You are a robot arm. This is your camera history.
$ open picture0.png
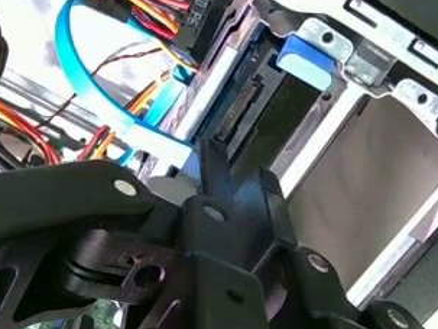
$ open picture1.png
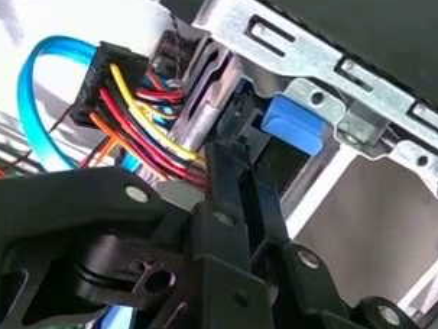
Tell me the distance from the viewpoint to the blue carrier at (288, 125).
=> roughly 0.15 m
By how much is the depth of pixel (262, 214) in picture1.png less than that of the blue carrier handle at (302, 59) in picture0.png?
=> 0.03 m
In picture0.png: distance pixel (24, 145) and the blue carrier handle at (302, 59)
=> roughly 0.18 m
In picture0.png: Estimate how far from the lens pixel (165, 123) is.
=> roughly 0.25 m
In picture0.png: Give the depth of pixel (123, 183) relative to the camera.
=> roughly 0.11 m
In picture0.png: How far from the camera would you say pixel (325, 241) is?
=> roughly 0.29 m
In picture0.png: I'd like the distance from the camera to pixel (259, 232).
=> roughly 0.14 m
